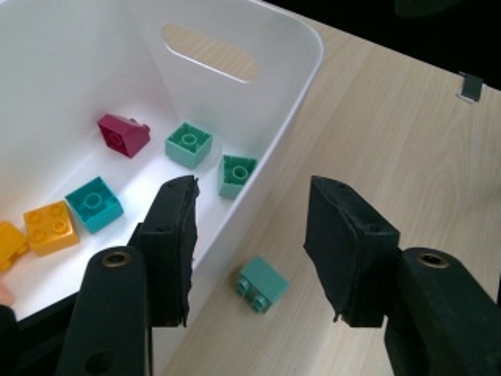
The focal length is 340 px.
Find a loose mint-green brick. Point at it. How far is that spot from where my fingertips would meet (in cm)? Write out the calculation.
Where the fingertips would meet: at (252, 210), depth: about 11.4 cm
Loose mint-green brick: at (262, 284), depth: about 23.6 cm
Forward = object depth - fingertip depth = 23.6 - 11.4 = 12.2 cm
Right of the fingertips: about 1.7 cm
Down from the fingertips: about 5.9 cm
Straight-line distance = sqrt(forward^2 + right^2 + down^2) = sqrt(12.2^2 + 1.7^2 + 5.9^2) = 13.7 cm
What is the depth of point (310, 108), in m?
0.377
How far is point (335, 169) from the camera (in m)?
0.334
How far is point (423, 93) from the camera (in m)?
0.403
